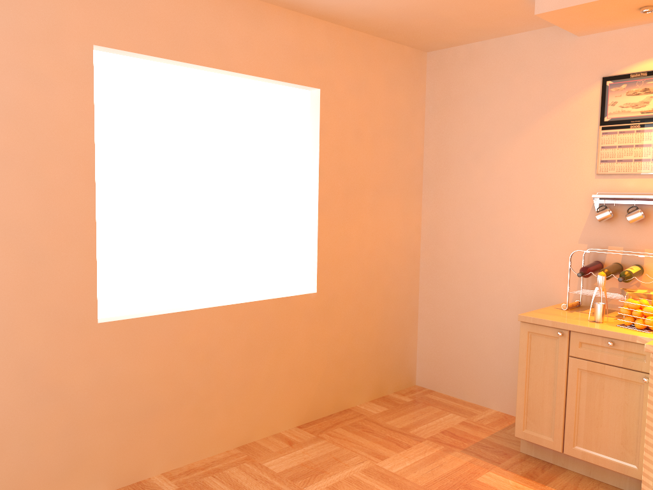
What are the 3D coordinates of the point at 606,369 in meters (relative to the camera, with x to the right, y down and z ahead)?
(1.49, 0.66, 3.01)

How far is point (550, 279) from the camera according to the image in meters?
3.83

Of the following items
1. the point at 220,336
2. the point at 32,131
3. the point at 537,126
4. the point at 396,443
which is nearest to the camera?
the point at 32,131

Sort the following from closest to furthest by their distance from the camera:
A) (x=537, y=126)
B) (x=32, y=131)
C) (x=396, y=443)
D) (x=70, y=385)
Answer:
(x=32, y=131) < (x=70, y=385) < (x=396, y=443) < (x=537, y=126)

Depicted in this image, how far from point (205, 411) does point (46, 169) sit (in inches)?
63.2

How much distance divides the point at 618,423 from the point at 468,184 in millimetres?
1947

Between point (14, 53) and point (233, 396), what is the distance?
216cm

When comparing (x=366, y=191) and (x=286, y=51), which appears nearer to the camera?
(x=286, y=51)

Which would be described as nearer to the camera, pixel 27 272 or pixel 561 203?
pixel 27 272

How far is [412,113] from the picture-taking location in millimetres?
4411

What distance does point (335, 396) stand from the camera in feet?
13.3

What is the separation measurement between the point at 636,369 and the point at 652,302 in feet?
1.33

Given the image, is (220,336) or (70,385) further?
(220,336)

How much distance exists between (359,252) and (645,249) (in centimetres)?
182

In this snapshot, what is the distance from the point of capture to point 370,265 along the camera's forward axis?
4204 mm

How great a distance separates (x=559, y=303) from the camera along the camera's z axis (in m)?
3.79

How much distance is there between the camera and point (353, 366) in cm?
417

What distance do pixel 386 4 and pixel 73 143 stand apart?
195 cm

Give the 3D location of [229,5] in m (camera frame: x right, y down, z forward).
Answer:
(-0.55, -1.36, 3.21)

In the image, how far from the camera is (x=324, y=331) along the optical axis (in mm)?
3933

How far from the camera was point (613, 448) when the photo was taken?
3013mm

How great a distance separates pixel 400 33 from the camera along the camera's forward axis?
397 centimetres

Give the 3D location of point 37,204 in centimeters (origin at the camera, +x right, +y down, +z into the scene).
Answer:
(-133, -19, 260)
